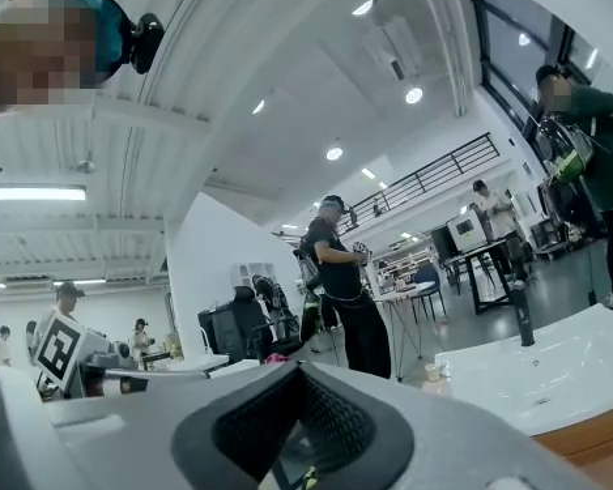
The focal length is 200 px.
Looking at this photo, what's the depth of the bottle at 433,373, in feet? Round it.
1 foot.
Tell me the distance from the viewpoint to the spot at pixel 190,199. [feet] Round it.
7 feet.
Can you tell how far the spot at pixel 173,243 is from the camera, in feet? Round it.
8 feet.
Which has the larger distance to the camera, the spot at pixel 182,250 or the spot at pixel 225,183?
The spot at pixel 225,183.
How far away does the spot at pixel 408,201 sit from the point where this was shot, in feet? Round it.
18 feet.
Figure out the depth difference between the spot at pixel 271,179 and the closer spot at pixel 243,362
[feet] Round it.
19 feet.
